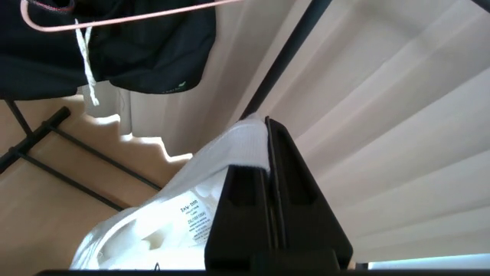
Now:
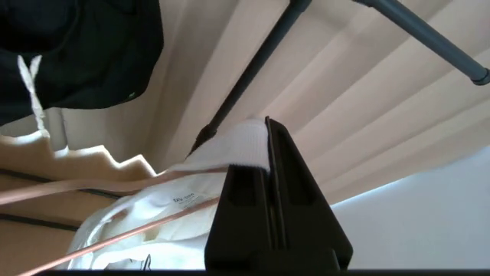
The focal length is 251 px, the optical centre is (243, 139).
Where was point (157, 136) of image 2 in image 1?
[207, 137]
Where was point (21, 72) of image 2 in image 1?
[77, 36]
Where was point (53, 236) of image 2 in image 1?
[101, 209]
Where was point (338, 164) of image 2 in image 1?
[398, 205]
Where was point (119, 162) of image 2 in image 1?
[171, 156]
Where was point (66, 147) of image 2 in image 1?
[131, 133]
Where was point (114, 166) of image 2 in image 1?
[165, 159]
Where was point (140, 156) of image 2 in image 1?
[190, 154]
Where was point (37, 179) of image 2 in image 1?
[101, 156]
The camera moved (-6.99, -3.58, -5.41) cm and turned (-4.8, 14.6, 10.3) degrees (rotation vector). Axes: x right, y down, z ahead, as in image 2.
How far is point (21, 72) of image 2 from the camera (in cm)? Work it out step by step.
In image 1: (77, 36)
Lens distortion: small
With the camera's turn undone = (77, 36) rotated by (4.8, -14.6, -10.3) degrees = (-72, 27)
Shift in x = -72 − 21 = -93 px
Pixels from centre = -72 − 243 = -315 px
Depth = (focal length × move right − pixels from centre × move ahead) / shift = (251 × (-6.99) − (-315) × (-5.41)) / (-93) = (-1754.49 − 1704.15) / (-93) = -3458.64 / (-93) = 37.2 cm
